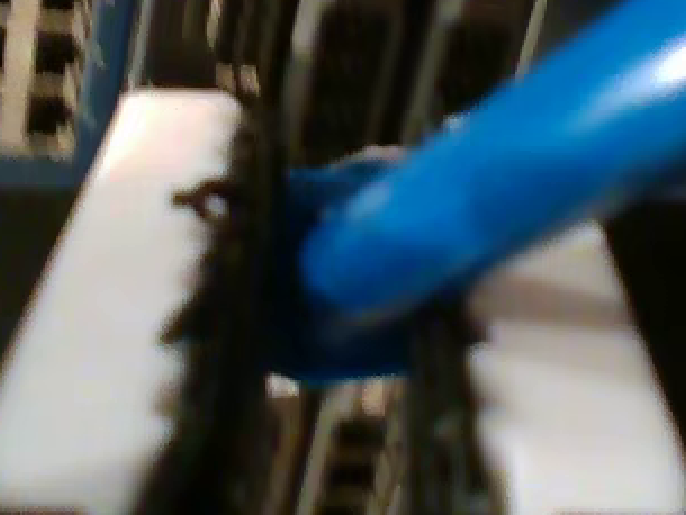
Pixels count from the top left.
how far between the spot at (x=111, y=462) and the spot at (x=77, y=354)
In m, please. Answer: approx. 0.01 m
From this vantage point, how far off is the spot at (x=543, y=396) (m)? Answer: approx. 0.07 m
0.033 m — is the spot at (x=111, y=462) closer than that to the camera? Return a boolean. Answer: false
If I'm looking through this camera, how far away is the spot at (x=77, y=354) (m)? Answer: approx. 0.07 m
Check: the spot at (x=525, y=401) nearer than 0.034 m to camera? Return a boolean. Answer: false
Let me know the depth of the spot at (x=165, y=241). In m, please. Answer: approx. 0.08 m
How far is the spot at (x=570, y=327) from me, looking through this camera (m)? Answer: approx. 0.08 m
